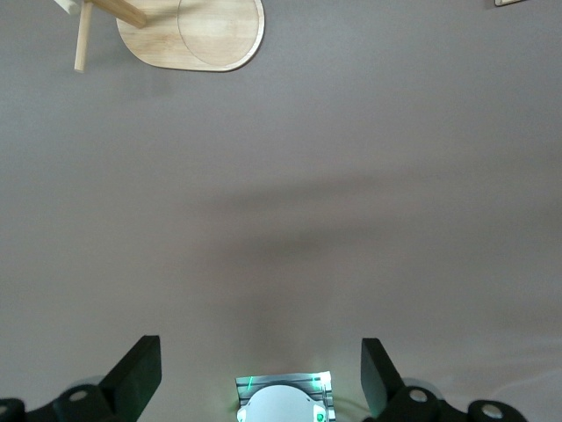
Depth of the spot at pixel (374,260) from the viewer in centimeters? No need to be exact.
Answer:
Estimated at 61 centimeters.
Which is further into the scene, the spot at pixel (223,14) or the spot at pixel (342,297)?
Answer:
That would be the spot at pixel (342,297).
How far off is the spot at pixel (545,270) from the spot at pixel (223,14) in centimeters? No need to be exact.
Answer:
Looks like 68 centimeters.
